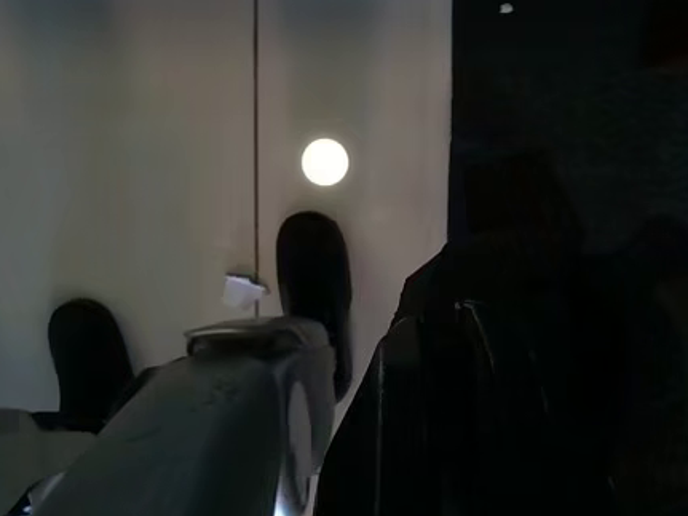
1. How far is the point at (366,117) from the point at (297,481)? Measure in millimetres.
The distance of the point at (366,117) from the point at (297,481) is about 369 mm.
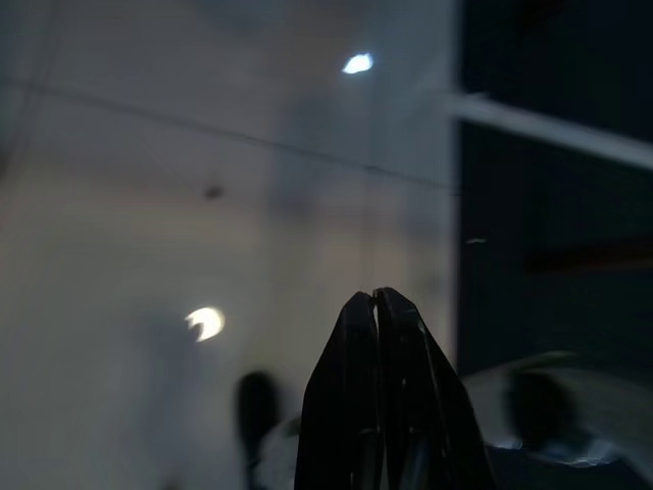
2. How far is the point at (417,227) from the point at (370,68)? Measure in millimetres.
The distance of the point at (417,227) from the point at (370,68) is about 341 mm.
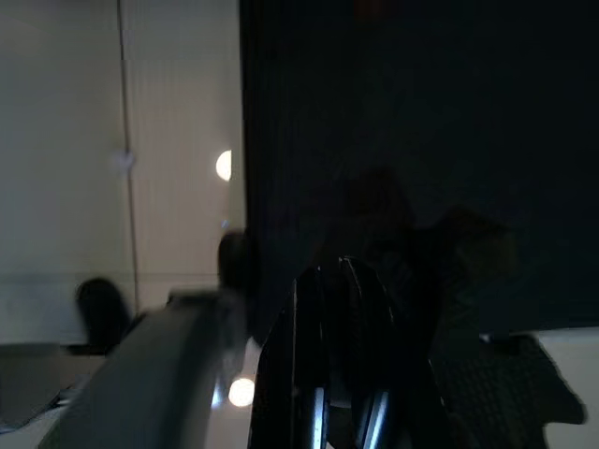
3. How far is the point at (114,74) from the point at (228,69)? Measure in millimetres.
The distance of the point at (114,74) from the point at (228,69) is about 187 mm.
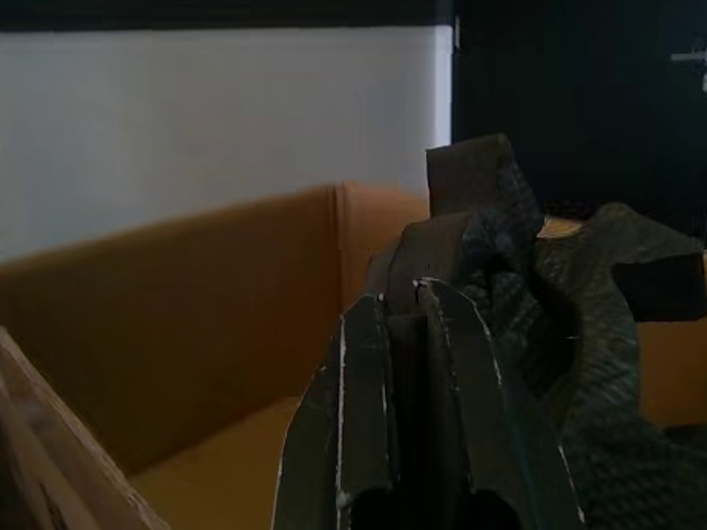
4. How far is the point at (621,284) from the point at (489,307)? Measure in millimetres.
The distance of the point at (621,284) from the point at (489,307) is about 31 mm.
